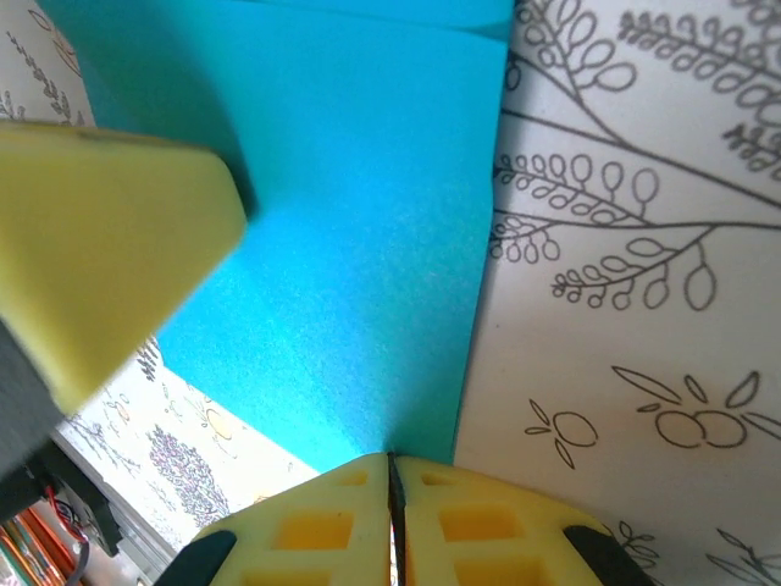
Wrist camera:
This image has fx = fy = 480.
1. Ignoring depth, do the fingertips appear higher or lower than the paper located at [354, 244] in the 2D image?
lower
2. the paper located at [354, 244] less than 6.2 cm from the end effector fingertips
yep
